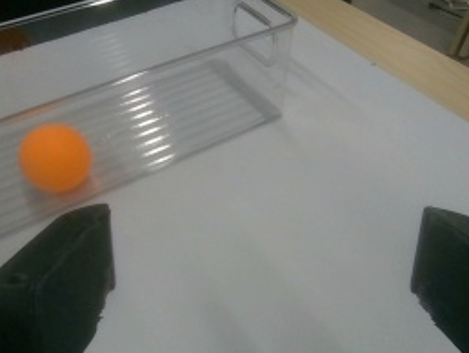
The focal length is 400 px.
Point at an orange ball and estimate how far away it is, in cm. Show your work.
Position in the image: (55, 150)
Edges: (19, 158), (89, 158)
Apparent span = 89 - 19 = 70 px
Actual span ≈ 3.8 cm
Distance from the camera = focal length · actual span / apparent span = 400 · 3.8 / 70 = 21.7 cm
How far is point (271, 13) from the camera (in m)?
0.263
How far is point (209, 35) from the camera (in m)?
0.321
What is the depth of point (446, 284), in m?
0.083
